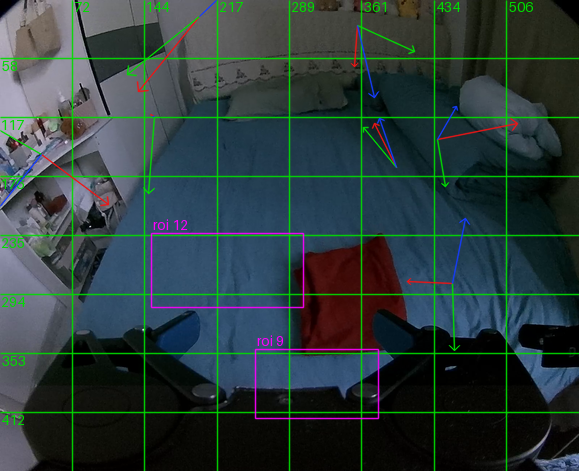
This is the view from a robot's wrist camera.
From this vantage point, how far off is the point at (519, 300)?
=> Judging by eye, the point at (519, 300) is 50.4 cm from the camera.
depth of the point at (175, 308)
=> In this image, the depth of the point at (175, 308) is roughly 57.8 cm.
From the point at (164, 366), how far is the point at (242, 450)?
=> As the crow flies, the point at (164, 366) to the point at (242, 450) is 4.3 cm.
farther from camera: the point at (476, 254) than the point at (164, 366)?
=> yes
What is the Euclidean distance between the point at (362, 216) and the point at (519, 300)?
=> Measured in 3D, the distance from the point at (362, 216) to the point at (519, 300) is 49.8 cm.
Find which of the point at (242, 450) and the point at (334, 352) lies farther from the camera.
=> Depth comparison of the point at (242, 450) and the point at (334, 352): the farther is the point at (334, 352).
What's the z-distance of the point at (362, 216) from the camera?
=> The depth of the point at (362, 216) is 73.3 cm.
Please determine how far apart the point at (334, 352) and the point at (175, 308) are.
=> The direct distance between the point at (334, 352) and the point at (175, 308) works out to 36.4 cm.
